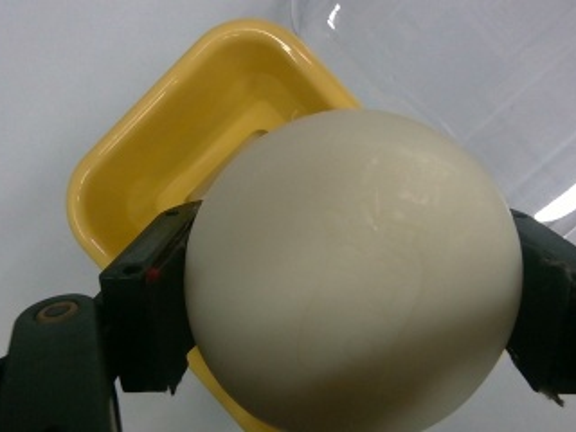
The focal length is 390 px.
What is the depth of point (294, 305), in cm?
6.9
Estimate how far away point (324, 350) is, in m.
0.070
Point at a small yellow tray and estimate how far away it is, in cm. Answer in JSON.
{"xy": [173, 153], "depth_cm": 14.0}
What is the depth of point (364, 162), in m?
0.067
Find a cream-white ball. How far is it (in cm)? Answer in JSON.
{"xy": [355, 270], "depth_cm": 6.8}
